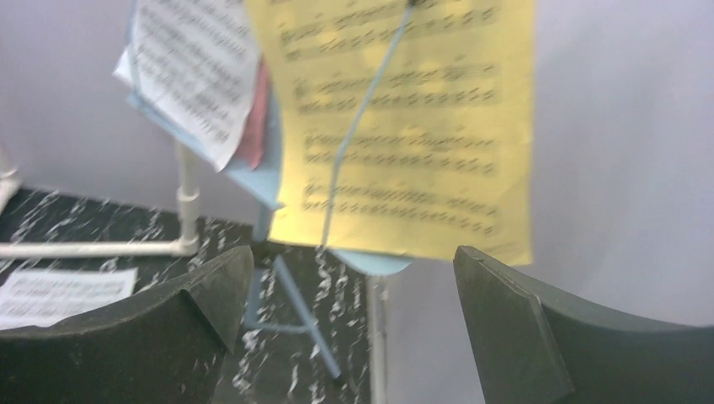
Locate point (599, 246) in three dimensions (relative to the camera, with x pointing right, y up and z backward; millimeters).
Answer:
(188, -31, -281)

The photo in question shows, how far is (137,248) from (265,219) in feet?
1.374

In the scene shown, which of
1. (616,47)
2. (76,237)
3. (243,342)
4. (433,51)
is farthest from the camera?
(76,237)

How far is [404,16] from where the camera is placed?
21.8cm

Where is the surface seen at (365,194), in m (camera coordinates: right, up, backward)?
(0.006, 0.009, -0.292)

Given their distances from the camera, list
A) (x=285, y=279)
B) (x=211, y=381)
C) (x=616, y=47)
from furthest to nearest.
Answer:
(x=285, y=279), (x=616, y=47), (x=211, y=381)

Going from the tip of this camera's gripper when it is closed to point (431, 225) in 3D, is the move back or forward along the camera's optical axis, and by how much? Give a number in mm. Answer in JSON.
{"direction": "forward", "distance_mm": 116}

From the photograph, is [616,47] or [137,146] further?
[137,146]

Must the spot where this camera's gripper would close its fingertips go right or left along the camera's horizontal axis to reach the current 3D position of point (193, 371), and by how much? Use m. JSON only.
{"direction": "left", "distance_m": 0.041}

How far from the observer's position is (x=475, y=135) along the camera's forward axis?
0.715 feet

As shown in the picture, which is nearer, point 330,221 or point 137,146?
point 330,221

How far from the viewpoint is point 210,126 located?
0.366 m

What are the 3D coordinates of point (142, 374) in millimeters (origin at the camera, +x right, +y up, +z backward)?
(-44, -34, -73)

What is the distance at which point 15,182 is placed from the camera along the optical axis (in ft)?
2.533

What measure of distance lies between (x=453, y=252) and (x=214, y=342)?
0.188 meters

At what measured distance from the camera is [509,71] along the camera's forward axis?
19.2 cm

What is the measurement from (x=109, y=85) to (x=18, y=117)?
0.211 m

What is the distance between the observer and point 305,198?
314 millimetres

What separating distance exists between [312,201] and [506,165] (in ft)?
0.527

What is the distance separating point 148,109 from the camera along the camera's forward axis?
411 millimetres

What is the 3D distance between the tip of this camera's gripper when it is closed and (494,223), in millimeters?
121

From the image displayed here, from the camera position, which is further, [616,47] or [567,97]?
[567,97]

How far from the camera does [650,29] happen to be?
10.41 inches

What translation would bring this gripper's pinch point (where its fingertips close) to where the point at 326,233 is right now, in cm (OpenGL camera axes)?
(-2.4, -0.4, -15.2)

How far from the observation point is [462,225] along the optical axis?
0.248 m

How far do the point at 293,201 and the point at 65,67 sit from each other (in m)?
0.613

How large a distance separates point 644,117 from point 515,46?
14.1 centimetres
